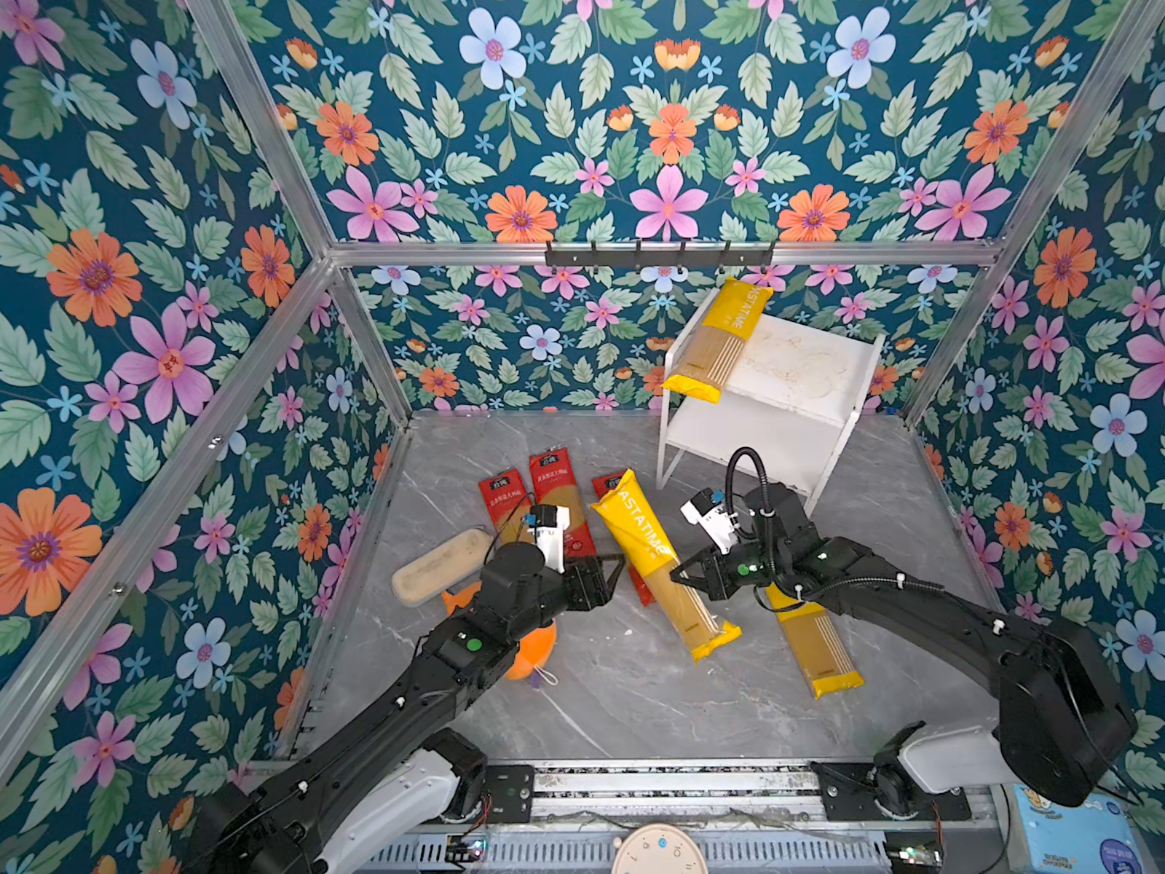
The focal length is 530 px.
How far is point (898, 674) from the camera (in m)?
0.870
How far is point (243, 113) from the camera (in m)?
0.767
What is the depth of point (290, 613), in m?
0.889
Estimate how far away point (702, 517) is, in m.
0.748
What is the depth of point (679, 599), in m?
0.797
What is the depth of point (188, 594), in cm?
69.3
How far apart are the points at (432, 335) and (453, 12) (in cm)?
55.7
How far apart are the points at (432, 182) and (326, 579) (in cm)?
72.7
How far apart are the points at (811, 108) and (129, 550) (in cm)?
102.3
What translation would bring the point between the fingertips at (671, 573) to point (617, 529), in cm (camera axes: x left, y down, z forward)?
8.2, -6.3, 3.1
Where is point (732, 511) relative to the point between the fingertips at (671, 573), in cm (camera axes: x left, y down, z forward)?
-8.0, -9.9, -6.0
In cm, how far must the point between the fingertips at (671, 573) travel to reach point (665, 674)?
18.9
